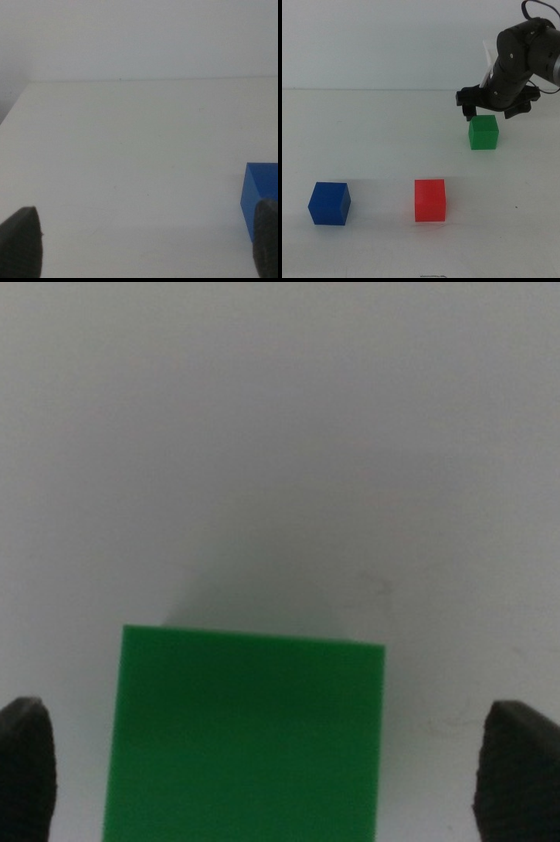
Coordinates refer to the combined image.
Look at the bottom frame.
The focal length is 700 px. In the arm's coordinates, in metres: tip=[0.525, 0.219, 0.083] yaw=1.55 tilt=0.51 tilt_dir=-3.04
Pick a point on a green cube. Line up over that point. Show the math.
Green cube: at (249, 733)
Going straight down, the gripper lands at: (270, 735)
Gap right in the picture ≈ -0.004 m
Gap up in the picture ≈ 0.001 m
Picture right, in the arm's axes = (cos(yaw), sin(yaw)) = (cos(1.55), sin(1.55)) = (0.021, 1.000)
Picture up, in the arm's axes = (-sin(yaw), cos(yaw)) = (-1.000, 0.021)
Move = gap right × picture right + gap up × picture up = -0.004 × (0.021, 1.000) + 0.001 × (-1.000, 0.021) = (-0.001, -0.004) m
Target = tip + move = (0.525, 0.219) + (-0.001, -0.004) = (0.524, 0.215) m
Distance to move = √((-0.001)² + (-0.004)²) = 0.004 m
Lined up to begin with (within 0.02 m)? 0.004 < 0.02, so yes
